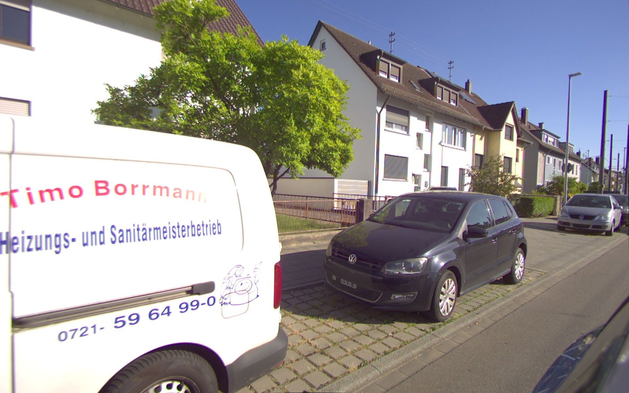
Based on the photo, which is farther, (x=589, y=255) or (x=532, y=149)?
(x=532, y=149)

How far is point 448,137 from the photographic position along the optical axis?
26.7 m

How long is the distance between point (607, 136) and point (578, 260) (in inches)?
1112

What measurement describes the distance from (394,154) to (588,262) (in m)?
12.5

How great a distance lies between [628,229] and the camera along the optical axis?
519 inches

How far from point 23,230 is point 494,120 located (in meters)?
31.0

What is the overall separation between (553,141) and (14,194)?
2016 inches

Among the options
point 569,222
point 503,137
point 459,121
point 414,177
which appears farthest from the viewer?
point 503,137

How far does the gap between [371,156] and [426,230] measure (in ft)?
46.9

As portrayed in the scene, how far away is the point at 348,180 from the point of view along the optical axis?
55.0 ft

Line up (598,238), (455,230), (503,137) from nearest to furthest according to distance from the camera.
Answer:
(455,230)
(598,238)
(503,137)

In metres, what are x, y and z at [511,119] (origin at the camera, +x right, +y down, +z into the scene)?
(17.00, -5.93, 27.47)

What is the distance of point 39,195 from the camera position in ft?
4.62

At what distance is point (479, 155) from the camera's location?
87.0ft

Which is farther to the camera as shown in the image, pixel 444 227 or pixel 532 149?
pixel 532 149

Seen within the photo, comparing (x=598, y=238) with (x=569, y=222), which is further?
(x=569, y=222)

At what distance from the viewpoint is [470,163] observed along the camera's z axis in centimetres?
2503

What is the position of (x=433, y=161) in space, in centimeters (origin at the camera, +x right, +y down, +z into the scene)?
(819, -202, 2168)

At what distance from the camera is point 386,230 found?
13.8 ft

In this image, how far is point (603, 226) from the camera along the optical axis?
1153 cm

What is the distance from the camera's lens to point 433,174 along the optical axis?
71.1 ft

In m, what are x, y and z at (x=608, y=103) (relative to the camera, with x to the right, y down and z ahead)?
(24.91, -7.17, 27.12)

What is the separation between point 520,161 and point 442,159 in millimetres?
15268
